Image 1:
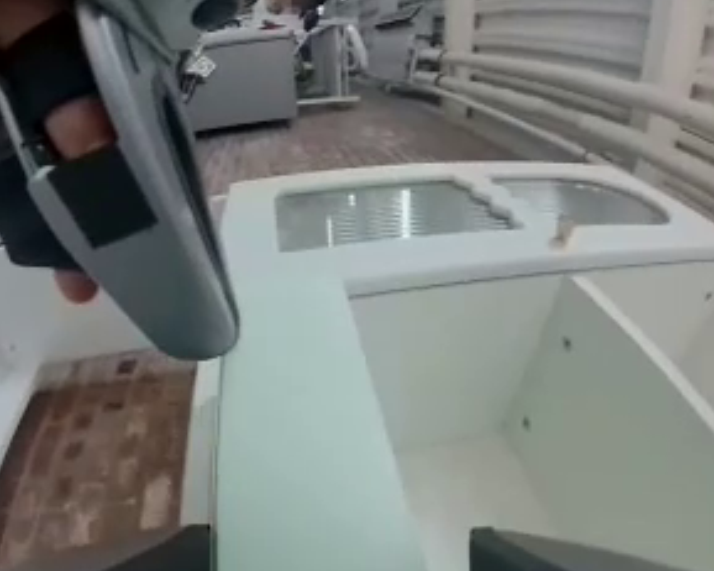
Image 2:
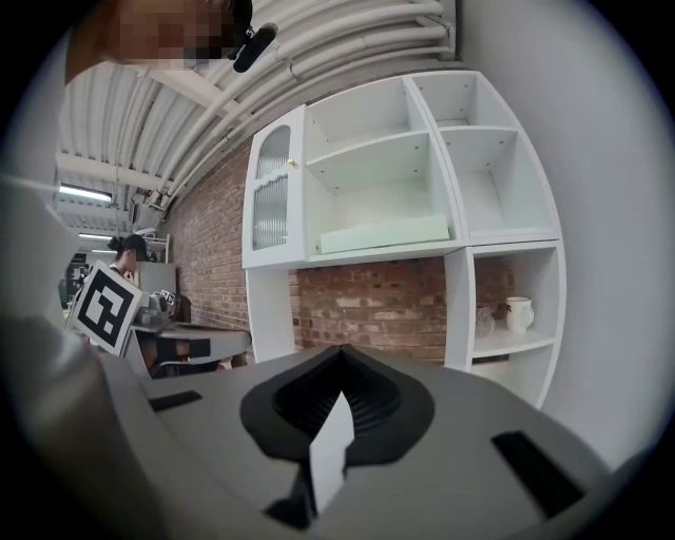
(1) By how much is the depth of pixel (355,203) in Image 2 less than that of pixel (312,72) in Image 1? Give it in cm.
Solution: 234.3 centimetres.
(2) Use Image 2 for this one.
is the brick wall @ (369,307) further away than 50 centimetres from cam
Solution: Yes.
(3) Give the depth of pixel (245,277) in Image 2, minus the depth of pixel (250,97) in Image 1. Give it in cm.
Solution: -124.4 centimetres.
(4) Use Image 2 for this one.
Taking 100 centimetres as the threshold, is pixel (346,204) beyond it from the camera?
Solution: No.
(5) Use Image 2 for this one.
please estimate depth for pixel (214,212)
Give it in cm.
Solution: 126.8 centimetres.
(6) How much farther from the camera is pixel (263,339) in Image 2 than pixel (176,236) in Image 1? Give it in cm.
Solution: 51.1 centimetres.
